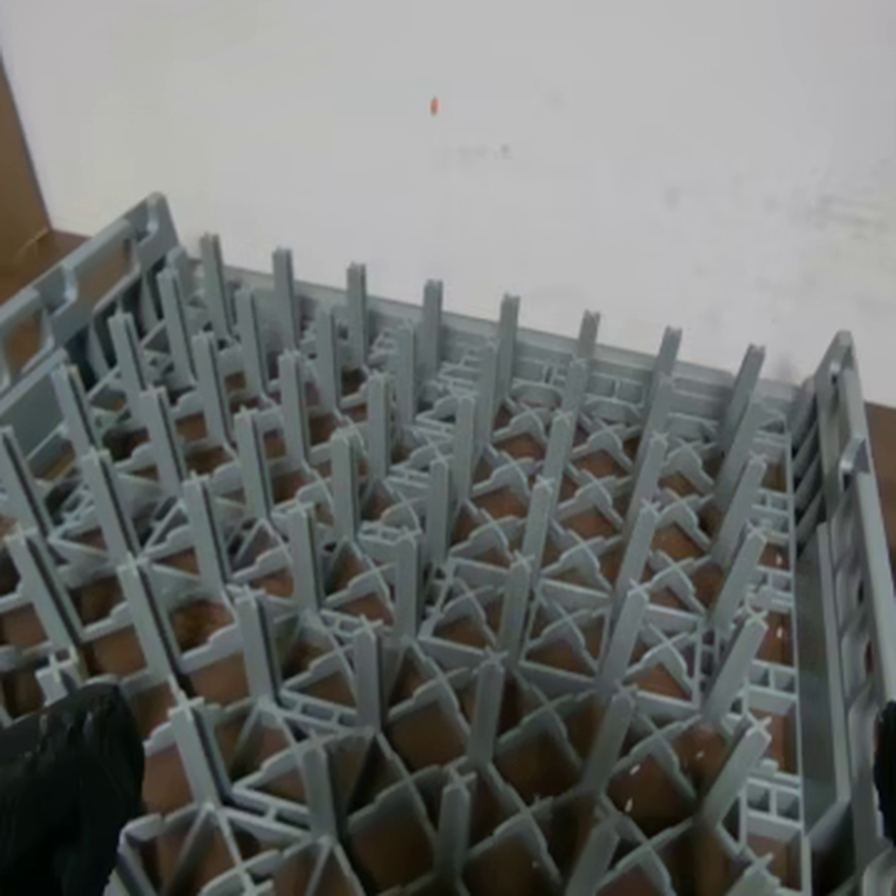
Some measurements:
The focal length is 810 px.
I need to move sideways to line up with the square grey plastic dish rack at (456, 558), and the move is 2.4 centimeters left.
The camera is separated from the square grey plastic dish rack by 45.5 centimeters.
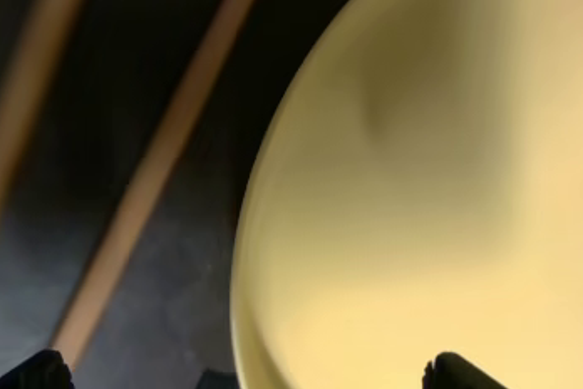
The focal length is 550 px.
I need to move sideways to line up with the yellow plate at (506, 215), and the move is 7.7 centimeters right.
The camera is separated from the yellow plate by 15.5 centimeters.
